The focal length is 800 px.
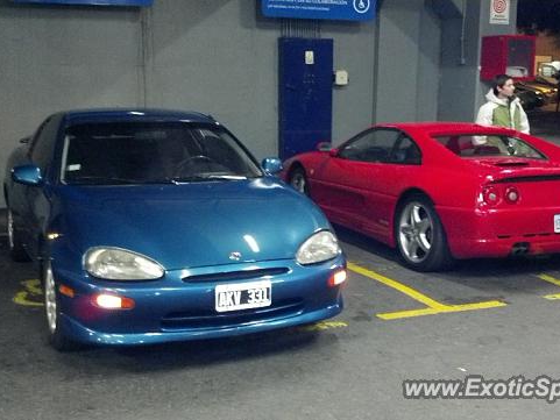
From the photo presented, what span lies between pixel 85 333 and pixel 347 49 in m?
8.41

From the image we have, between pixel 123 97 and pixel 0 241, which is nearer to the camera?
pixel 0 241

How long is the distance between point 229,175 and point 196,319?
59.0 inches

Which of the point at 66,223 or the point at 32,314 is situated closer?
the point at 66,223

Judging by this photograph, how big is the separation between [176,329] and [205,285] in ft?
0.96

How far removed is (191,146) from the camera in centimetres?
584

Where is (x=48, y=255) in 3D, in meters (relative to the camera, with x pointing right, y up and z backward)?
(-1.36, -0.27, -4.79)

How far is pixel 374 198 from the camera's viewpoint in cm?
721

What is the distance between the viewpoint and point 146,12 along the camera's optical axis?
10460 millimetres

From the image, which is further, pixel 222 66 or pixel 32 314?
pixel 222 66

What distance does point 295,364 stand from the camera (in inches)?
182

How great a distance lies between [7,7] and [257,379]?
22.7 feet

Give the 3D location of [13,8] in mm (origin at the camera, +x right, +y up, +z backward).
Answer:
(-3149, 2381, -9649)

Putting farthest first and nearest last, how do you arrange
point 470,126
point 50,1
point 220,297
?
point 50,1
point 470,126
point 220,297

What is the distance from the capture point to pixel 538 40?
156 feet

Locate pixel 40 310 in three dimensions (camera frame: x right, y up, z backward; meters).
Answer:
(-1.68, -0.70, -5.71)

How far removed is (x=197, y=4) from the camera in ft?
35.4

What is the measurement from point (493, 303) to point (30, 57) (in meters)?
6.58

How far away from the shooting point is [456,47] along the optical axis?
12152 millimetres

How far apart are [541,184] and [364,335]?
2.09 metres

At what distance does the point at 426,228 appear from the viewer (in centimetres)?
668

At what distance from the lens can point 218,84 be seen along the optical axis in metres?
11.1

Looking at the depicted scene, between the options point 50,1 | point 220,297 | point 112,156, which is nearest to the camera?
point 220,297
